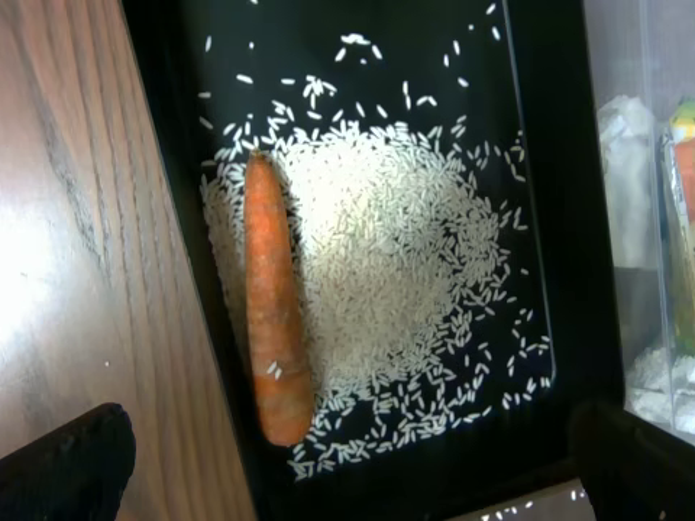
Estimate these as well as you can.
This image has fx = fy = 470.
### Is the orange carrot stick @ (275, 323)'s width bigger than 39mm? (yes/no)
No

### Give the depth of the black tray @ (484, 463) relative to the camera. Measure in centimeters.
26.6cm

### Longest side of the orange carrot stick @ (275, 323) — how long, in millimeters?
130mm

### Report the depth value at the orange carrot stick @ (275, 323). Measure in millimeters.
203mm

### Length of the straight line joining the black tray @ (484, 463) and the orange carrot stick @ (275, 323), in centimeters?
15.4cm

